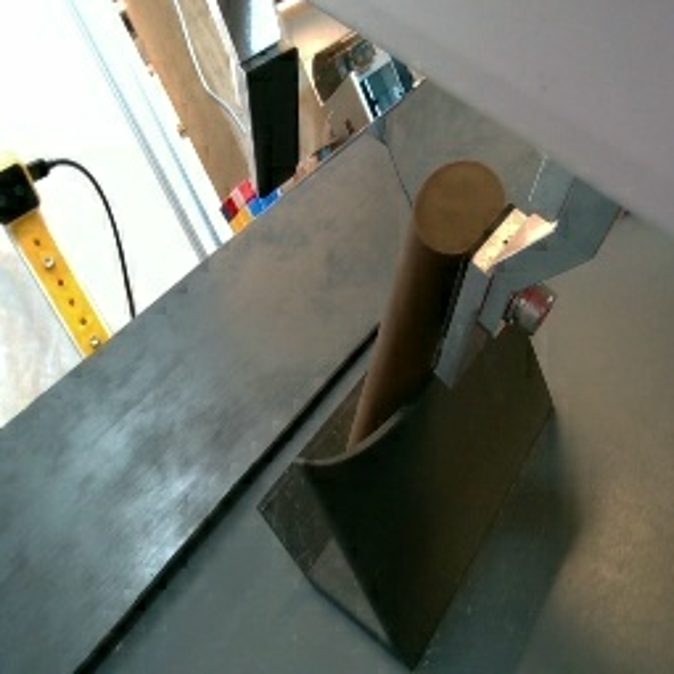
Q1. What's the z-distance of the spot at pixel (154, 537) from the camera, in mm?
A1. 326 mm

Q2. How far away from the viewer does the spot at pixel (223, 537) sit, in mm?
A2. 319 mm

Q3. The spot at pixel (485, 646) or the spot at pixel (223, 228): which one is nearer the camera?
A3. The spot at pixel (485, 646)

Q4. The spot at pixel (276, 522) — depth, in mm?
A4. 225 mm

